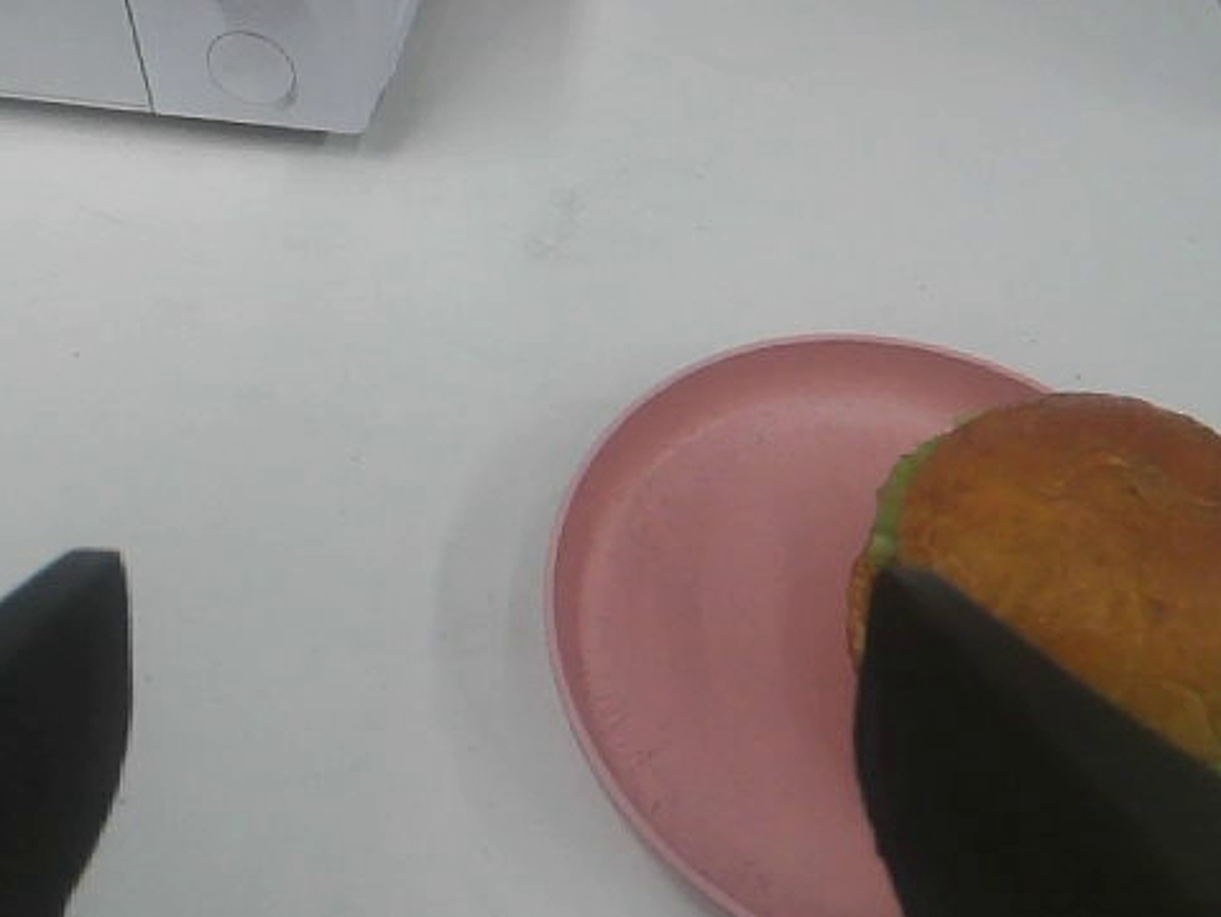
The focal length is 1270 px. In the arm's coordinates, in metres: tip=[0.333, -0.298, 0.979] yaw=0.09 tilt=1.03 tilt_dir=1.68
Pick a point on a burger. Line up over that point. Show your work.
Burger: pixel (1114, 560)
Spot straight below the gripper: below the picture
Gap right in the picture ~ 0.140 m
Gap up in the picture ~ 0.088 m
Picture right, in the arm's axes = (cos(yaw), sin(yaw)) = (cos(0.09), sin(0.09)) = (0.996, 0.090)
Picture up, in the arm's axes = (-sin(yaw), cos(yaw)) = (-0.090, 0.996)
Move = gap right * picture right + gap up * picture up = 0.140 * (0.996, 0.090) + 0.088 * (-0.090, 0.996) = (0.132, 0.100) m
New position = tip + move = (0.333, -0.298) + (0.132, 0.100) = (0.465, -0.198) m
Distance to move = sqrt(0.132**2 + 0.100**2) = 0.166 m
Lined up already (within 0.02 m)? 0.166 >= 0.02, so no
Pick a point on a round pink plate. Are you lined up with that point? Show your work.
Round pink plate: pixel (711, 619)
Spot straight below the gripper: below the picture
Gap right in the picture ~ 0.061 m
Gap up in the picture ~ 0.115 m
Picture right, in the arm's axes = (cos(yaw), sin(yaw)) = (cos(0.09), sin(0.09)) = (0.996, 0.090)
Picture up, in the arm's axes = (-sin(yaw), cos(yaw)) = (-0.090, 0.996)
Move = gap right * picture right + gap up * picture up = 0.061 * (0.996, 0.090) + 0.115 * (-0.090, 0.996) = (0.050, 0.120) m
New position = tip + move = (0.333, -0.298) + (0.050, 0.120) = (0.383, -0.178) m
Distance to move = sqrt(0.050**2 + 0.120**2) = 0.130 m
Lined up (within 0.02 m)? 0.130 >= 0.02, so no
